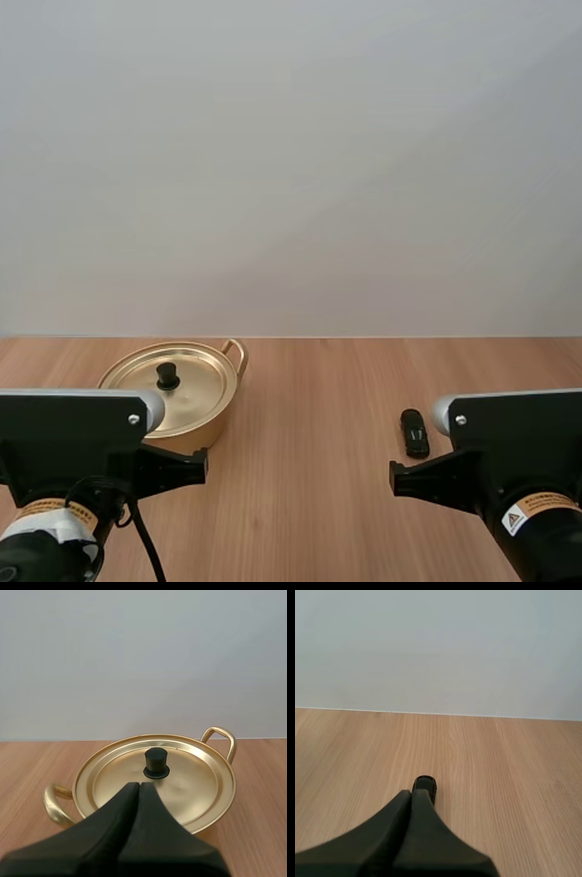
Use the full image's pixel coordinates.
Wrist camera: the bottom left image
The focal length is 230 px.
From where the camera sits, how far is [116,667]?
1.242 ft

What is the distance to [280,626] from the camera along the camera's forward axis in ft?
1.070

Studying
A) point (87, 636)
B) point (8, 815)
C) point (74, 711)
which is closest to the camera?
point (8, 815)

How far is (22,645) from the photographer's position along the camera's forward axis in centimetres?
37.4

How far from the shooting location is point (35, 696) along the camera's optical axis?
41.8 centimetres

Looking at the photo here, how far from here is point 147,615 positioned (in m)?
0.336

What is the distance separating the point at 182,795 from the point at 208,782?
1.58 inches

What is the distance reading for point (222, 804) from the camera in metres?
0.196

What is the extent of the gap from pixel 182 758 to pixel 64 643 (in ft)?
0.829

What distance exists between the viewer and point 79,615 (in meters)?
0.344

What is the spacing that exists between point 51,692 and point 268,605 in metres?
0.366

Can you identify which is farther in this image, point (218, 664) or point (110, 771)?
point (218, 664)

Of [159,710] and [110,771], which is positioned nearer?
[110,771]

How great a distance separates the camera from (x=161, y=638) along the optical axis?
35.1 cm

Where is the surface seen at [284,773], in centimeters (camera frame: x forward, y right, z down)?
(33.5, 21.6, 6.2)

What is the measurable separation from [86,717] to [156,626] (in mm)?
198

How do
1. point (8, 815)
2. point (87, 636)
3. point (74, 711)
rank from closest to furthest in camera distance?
point (8, 815) < point (87, 636) < point (74, 711)

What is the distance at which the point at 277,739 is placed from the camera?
421 mm

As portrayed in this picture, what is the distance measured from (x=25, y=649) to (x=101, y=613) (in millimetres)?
135

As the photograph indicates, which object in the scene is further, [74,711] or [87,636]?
[74,711]

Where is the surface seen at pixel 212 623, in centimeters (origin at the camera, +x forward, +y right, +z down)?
(33.4, 10.2, -16.3)

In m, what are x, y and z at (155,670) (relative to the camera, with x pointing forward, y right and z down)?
(0.377, 0.020, -0.102)

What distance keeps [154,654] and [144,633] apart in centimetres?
3.4
